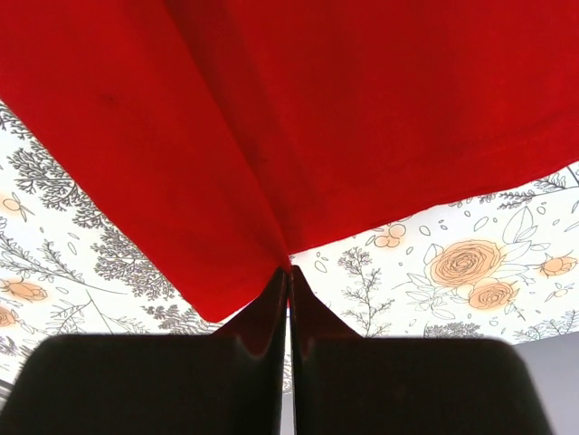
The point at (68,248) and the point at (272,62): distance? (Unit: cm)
14.0 cm.
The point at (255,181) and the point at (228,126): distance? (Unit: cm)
2.6 cm.
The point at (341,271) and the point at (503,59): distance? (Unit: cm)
12.2 cm.
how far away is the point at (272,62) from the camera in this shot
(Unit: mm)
121 mm.
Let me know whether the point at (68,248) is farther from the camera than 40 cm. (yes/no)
No.
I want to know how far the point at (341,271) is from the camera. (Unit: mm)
198 mm.
